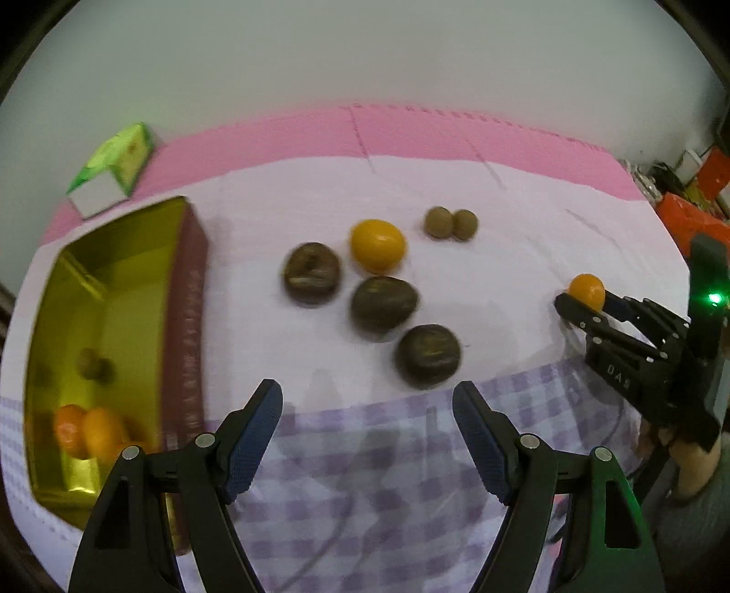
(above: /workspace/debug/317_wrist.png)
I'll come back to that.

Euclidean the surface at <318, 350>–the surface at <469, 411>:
0.105 m.
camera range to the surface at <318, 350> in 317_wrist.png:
0.172 m.
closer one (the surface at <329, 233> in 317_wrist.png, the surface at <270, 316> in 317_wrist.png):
The surface at <270, 316> in 317_wrist.png.
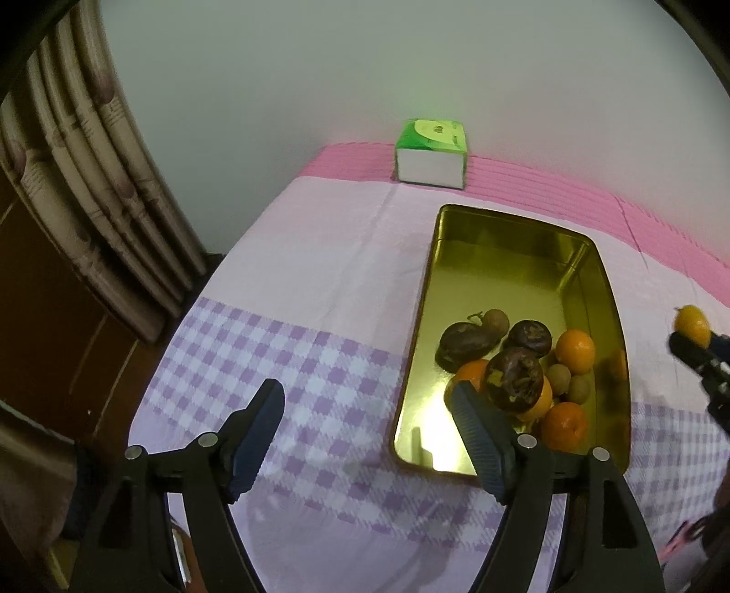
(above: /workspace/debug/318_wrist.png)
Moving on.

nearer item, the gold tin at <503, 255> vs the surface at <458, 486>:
The surface at <458, 486>.
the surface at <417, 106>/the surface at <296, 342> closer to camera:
The surface at <296, 342>.
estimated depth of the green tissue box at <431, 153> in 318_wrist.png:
0.319 m.
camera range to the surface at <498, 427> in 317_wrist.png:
0.078 m.
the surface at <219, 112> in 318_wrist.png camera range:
0.458 m.
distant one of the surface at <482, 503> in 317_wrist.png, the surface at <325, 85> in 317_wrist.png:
The surface at <325, 85> in 317_wrist.png.
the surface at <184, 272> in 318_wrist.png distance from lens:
0.918 m.
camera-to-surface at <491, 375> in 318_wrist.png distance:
0.155 m.
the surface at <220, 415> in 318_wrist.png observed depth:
0.206 m.
